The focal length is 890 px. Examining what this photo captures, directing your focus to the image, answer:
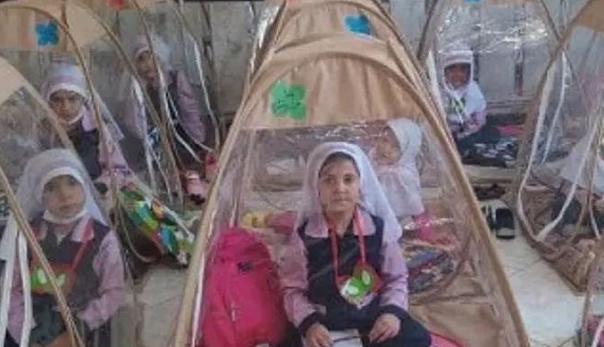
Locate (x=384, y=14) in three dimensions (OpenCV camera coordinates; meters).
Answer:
(0.28, -0.54, 2.98)

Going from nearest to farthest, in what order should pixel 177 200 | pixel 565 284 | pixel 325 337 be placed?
1. pixel 325 337
2. pixel 565 284
3. pixel 177 200

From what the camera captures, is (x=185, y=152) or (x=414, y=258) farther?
(x=185, y=152)

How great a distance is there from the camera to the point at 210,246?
205 centimetres

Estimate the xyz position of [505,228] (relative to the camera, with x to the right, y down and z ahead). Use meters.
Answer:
(0.70, 0.19, 3.01)

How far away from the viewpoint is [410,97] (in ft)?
5.92

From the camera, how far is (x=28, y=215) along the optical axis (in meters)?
2.12

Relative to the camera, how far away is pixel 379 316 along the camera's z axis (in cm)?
209

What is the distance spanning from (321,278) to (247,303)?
0.18 meters

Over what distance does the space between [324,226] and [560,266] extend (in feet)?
3.03

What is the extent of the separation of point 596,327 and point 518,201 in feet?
3.15

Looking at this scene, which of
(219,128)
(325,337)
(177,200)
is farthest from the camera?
(219,128)

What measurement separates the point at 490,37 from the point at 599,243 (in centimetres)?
162

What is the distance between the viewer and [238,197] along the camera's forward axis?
92.9 inches

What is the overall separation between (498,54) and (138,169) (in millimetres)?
1539

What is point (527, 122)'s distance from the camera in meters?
3.15

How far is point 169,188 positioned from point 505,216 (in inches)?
48.0

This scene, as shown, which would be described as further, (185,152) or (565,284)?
(185,152)

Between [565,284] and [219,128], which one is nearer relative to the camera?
[565,284]

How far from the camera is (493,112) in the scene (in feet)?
12.2

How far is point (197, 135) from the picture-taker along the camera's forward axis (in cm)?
376

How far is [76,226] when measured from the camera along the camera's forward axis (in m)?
2.18

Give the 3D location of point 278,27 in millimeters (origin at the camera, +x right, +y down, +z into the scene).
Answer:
(-72, -461, 2812)
